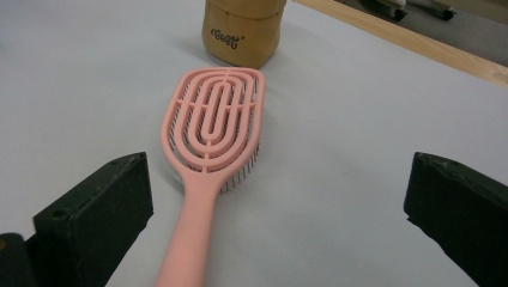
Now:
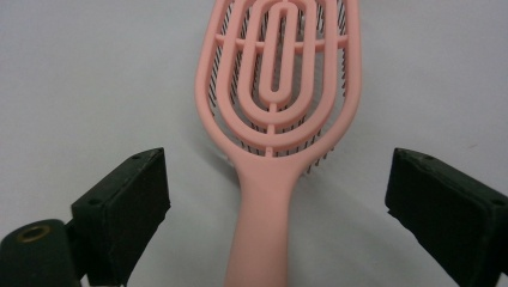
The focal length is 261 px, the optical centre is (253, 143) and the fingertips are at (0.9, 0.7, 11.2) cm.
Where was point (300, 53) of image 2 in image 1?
[228, 112]
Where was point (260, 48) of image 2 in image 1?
[204, 108]
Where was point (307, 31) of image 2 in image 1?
[233, 99]
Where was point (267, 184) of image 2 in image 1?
[201, 188]
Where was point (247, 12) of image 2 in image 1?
[198, 88]
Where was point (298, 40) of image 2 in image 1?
[228, 104]
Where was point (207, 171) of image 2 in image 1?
[167, 188]
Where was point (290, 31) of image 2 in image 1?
[224, 99]
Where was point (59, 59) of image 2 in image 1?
[66, 111]
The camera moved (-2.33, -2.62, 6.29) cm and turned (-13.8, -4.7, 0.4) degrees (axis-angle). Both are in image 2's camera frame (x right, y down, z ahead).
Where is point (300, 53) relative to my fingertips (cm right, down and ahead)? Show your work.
Match in image 1: (228, 112)
Lens distortion: small
Corrected for the turn = (228, 112) rotated by (13.8, 4.7, -0.4) degrees = (248, 45)
Disparity in x = 248 - 300 = -52 px
Pixels from centre = 248 - 253 = -5 px
Depth = (focal length * move right - pixels from centre * move ahead) / disparity = (261 * (-2.33) - (-5) * 6.29) / (-52) = (-608.13 - (-31.45)) / (-52) = -576.68 / (-52) = 11.1 cm
Right of the camera = (x - centre x) * depth / focal length = (300 - 253) * 11.1 / 261 = 2.0 cm
Down from the camera = (y - centre y) * depth / focal length = (53 - 143) * 11.1 / 261 = -3.8 cm
Offset = (right, down, depth) - fingertips = (2.0, -3.8, 11.1) - (0.9, 0.7, 11.2) = (1.1, -4.5, -0.1) cm
Would closing now pinch that exact spot? no
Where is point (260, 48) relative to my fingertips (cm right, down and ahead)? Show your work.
Match in image 1: (204, 108)
Lens distortion: small
Corrected for the turn = (204, 108) rotated by (13.8, 4.7, -0.4) degrees = (223, 42)
Disparity in x = 223 - 260 = -37 px
Pixels from centre = 223 - 253 = -30 px
Depth = (focal length * move right - pixels from centre * move ahead) / disparity = (261 * (-2.33) - (-30) * 6.29) / (-37) = (-608.13 - (-188.7)) / (-37) = -419.43 / (-37) = 11.3 cm
Right of the camera = (x - centre x) * depth / focal length = (260 - 253) * 11.3 / 261 = 0.3 cm
Down from the camera = (y - centre y) * depth / focal length = (48 - 143) * 11.3 / 261 = -4.1 cm
Offset = (right, down, depth) - fingertips = (0.3, -4.1, 11.3) - (0.9, 0.7, 11.2) = (-0.6, -4.8, 0.1) cm
Would closing now pinch that exact spot? no
